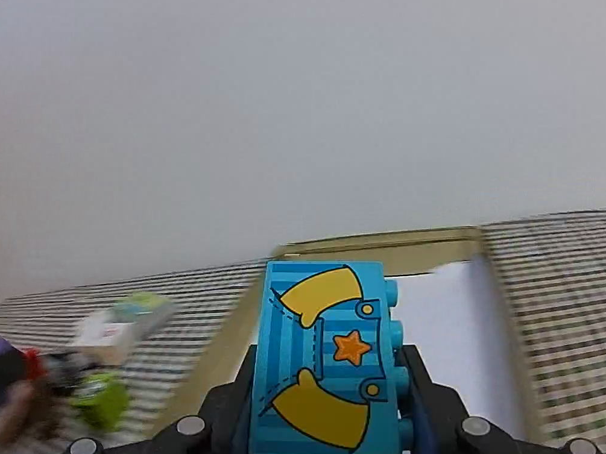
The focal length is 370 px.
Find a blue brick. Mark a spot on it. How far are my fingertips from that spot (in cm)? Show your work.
Where the fingertips would meet: at (332, 355), depth ≈ 12.9 cm
Blue brick: at (322, 363), depth ≈ 10.0 cm
Forward = object depth − fingertip depth = 10.0 − 12.9 = -2.9 cm
Right of the fingertips ≈ -0.3 cm
Down from the fingertips ≈ -0.6 cm
Total distance = √(forward² + right² + down²) = √((-2.9)² + (-0.3)² + (-0.6)²) = 3.0 cm
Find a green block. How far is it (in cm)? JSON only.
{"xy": [103, 398], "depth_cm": 25.0}
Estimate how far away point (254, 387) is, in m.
0.094
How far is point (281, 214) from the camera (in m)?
0.434
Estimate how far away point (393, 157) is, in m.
0.397
